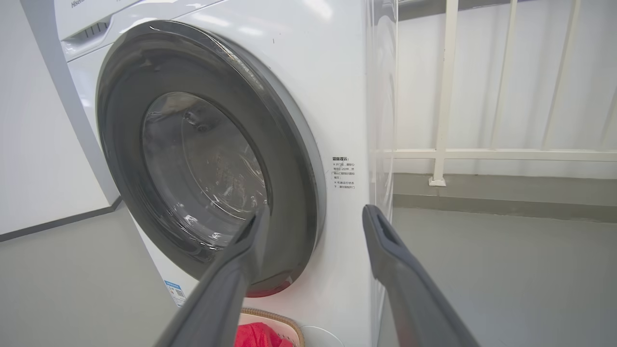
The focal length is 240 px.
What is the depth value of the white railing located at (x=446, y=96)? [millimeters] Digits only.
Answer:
867
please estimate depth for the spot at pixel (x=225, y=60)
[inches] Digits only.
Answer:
10.3
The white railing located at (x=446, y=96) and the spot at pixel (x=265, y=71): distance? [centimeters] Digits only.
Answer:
82.7
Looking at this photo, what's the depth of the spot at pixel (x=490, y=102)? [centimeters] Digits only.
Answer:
86.4
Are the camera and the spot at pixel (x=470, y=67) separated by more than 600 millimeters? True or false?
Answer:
true
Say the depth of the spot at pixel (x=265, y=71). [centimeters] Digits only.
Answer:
28.6
